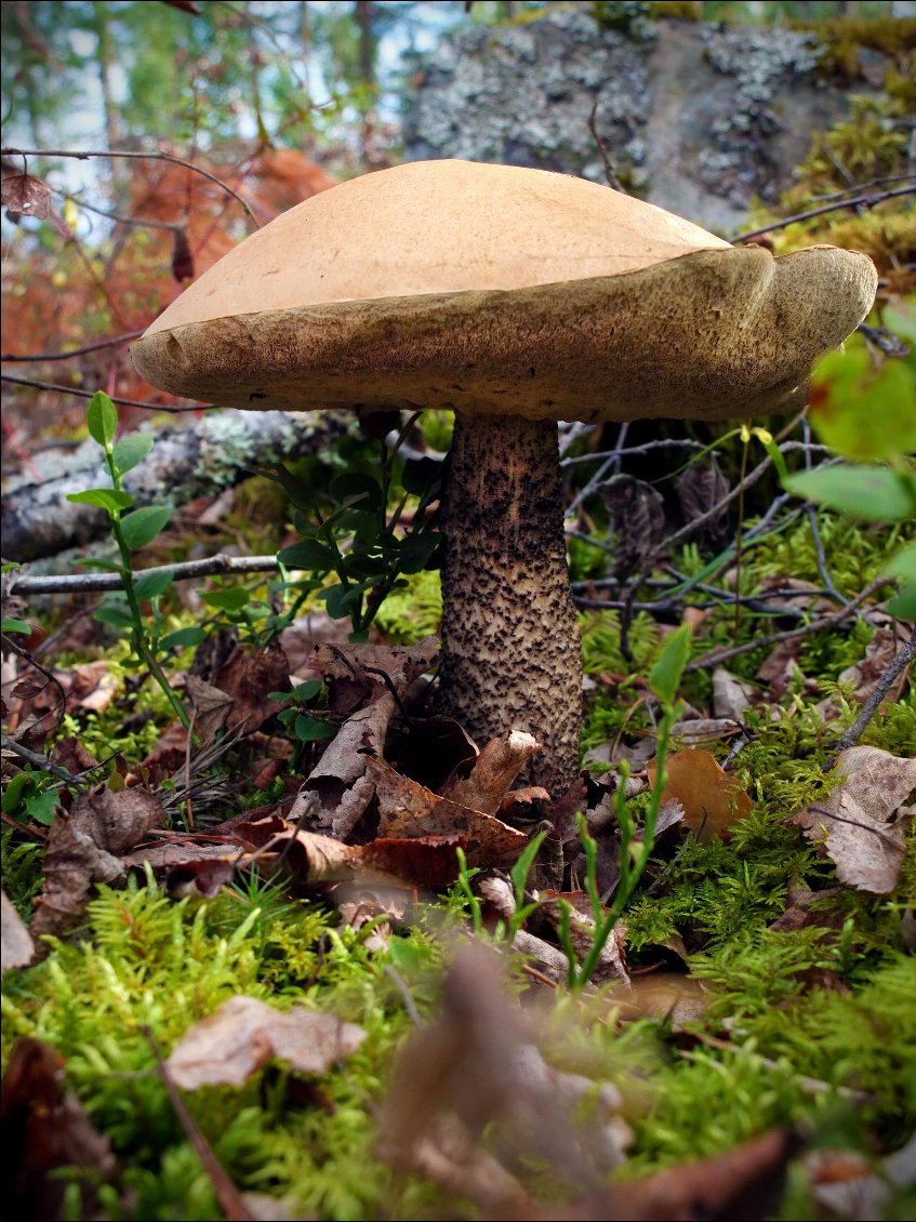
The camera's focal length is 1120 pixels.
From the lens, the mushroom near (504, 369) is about 19.1 centimetres away.
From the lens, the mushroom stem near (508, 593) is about 23.7 centimetres away.
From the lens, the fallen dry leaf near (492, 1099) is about 14.1 centimetres away.
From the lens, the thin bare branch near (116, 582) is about 27.5 centimetres away.
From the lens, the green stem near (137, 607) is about 23.0 centimetres away.
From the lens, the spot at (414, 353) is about 18.4 centimetres away.
